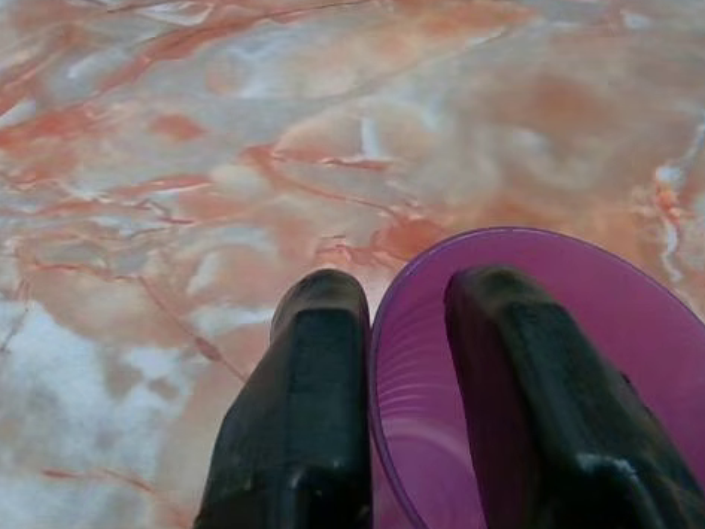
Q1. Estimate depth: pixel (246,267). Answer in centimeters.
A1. 22.6cm or so.

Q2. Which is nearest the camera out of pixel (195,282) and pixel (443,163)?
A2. Pixel (195,282) is nearer the lens.

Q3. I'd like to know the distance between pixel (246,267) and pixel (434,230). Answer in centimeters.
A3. Roughly 7.7cm in a straight line.

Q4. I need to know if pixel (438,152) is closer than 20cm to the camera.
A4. Nope.

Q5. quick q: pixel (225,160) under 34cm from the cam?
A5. Yep.

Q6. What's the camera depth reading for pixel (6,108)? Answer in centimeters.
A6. The camera is 28.9cm from pixel (6,108).

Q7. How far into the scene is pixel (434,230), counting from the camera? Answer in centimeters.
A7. 24.5cm.

